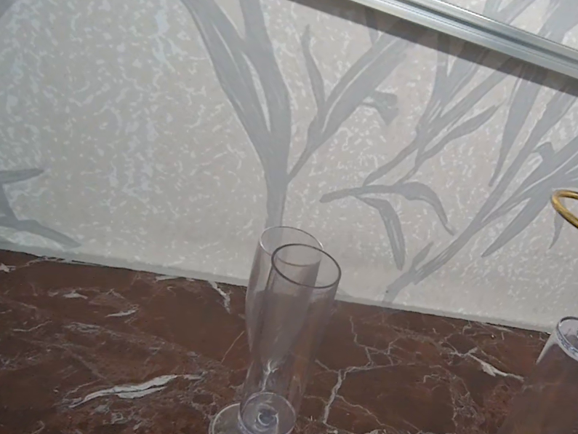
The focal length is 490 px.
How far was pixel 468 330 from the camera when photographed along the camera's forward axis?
2.344 ft

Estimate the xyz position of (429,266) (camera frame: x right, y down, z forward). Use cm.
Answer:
(22.5, 7.5, 74.9)

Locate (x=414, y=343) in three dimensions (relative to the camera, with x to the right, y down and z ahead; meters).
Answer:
(0.180, 0.168, 0.667)

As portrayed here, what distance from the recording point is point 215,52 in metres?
0.599

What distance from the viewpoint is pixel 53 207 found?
0.678 m

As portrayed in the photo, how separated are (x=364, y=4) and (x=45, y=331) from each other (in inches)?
19.29

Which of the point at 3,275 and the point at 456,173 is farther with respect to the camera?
the point at 456,173

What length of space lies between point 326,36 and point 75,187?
1.186ft

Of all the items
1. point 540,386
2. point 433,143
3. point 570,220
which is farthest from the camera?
point 433,143

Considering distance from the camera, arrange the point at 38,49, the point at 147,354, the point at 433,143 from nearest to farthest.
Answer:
the point at 147,354 < the point at 38,49 < the point at 433,143

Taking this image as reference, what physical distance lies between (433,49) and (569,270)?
1.433 ft

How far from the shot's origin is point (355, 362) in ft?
2.001

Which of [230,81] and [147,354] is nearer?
[147,354]

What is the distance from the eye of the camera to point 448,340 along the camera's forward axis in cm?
68.7

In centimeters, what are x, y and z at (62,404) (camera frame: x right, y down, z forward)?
(-20.6, 16.4, 48.5)

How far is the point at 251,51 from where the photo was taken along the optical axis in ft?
1.971

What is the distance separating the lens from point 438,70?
2.018 feet

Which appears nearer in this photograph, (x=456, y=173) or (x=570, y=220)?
(x=570, y=220)

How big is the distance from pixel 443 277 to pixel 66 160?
1.806 ft

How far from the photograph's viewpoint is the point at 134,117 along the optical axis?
63.0 centimetres

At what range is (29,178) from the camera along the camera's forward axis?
0.660 metres

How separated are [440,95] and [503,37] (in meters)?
0.101

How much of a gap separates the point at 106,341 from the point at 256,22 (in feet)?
1.224
